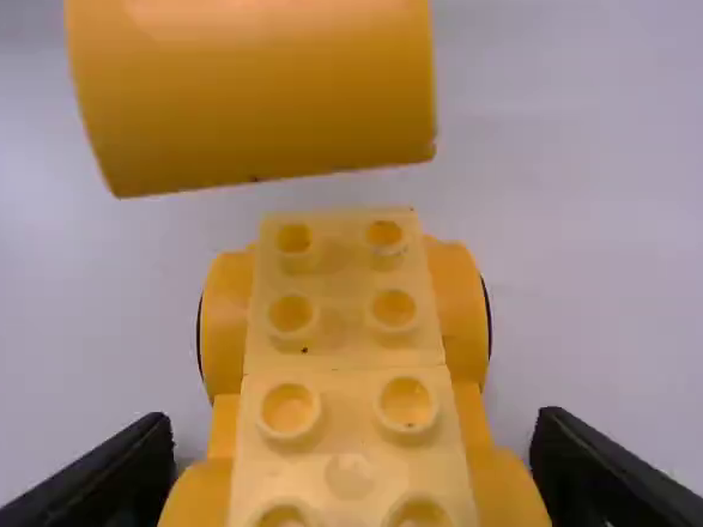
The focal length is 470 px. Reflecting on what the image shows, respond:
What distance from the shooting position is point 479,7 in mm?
272

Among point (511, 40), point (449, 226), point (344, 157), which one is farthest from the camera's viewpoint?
point (511, 40)

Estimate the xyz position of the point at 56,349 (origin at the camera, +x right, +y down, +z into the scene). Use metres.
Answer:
(-0.078, 0.023, 0.124)

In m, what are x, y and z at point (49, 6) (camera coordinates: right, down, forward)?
(-0.185, -0.158, 0.286)

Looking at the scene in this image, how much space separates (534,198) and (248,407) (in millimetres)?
127

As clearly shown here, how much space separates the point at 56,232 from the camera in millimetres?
153

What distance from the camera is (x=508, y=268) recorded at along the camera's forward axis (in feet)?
0.46

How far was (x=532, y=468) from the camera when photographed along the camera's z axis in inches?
3.79

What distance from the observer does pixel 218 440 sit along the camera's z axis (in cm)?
7.9

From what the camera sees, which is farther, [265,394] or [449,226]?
[449,226]

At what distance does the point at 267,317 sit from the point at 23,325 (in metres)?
0.09

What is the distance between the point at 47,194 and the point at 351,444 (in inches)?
6.18

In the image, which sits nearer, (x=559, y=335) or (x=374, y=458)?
(x=374, y=458)

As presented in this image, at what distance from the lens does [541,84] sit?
0.21 meters

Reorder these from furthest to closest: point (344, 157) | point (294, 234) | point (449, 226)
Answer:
point (449, 226) > point (294, 234) > point (344, 157)

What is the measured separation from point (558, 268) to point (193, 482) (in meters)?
0.11

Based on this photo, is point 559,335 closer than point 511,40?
Yes

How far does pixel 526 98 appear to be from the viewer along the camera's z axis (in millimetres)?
203

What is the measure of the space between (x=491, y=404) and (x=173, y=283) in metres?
0.09

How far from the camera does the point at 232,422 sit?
8.2 centimetres

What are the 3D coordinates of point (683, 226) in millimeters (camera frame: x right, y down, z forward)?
(107, -12, 150)

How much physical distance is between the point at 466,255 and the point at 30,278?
0.420ft

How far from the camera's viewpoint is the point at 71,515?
6.2 centimetres
